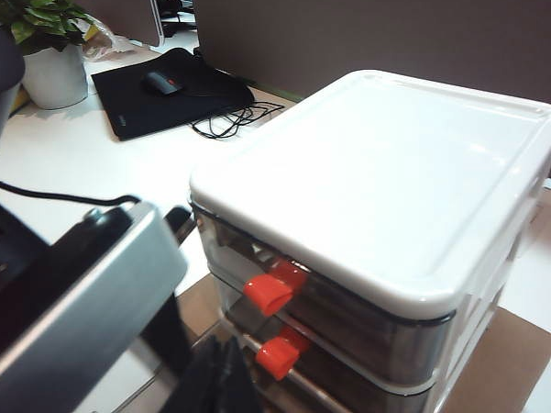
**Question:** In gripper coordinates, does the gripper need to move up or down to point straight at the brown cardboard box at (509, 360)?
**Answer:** Move the gripper down.

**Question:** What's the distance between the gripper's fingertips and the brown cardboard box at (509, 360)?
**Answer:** Distance is 10.3in.

